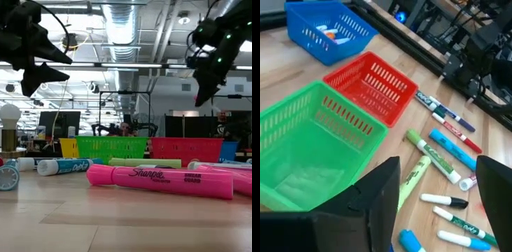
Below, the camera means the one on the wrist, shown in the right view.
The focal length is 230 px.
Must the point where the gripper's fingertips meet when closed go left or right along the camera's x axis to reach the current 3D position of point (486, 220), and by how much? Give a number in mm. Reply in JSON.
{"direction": "right", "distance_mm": 144}

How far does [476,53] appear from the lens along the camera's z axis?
1.872 feet

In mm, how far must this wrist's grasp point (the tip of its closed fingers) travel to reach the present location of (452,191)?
291

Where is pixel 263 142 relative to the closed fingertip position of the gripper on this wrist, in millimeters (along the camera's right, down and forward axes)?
(-157, -2, 159)

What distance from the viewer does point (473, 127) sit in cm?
55.5

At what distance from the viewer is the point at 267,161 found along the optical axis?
278 mm

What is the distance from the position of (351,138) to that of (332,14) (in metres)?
0.330

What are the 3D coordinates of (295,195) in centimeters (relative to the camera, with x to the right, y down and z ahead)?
(-9.8, 7.7, 26.5)

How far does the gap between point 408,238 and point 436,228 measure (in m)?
0.063

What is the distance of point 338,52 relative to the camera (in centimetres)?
42.8

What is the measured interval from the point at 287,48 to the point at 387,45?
0.948ft

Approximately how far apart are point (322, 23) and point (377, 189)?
20.56 inches

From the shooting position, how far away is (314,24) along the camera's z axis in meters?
0.496

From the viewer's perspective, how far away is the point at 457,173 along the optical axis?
0.384 m

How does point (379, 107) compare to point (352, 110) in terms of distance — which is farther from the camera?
point (379, 107)

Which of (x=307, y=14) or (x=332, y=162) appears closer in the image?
(x=332, y=162)

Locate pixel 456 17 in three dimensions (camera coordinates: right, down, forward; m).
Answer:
(0.538, -0.834, 1.678)

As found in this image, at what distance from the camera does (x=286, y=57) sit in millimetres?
409

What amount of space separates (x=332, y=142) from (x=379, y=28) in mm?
446

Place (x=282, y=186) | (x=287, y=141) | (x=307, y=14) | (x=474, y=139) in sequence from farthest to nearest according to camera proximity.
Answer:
(x=474, y=139), (x=307, y=14), (x=287, y=141), (x=282, y=186)

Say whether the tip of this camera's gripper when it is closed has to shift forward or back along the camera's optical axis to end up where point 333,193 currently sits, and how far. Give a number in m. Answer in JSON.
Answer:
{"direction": "forward", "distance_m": 0.174}

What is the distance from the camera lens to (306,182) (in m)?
0.282

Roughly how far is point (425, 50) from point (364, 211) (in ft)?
2.233

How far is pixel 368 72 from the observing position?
0.450 metres

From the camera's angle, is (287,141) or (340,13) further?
(340,13)

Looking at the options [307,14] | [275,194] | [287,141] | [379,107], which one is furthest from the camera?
[307,14]

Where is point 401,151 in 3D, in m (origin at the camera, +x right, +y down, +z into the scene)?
(0.028, 0.043, 0.385)
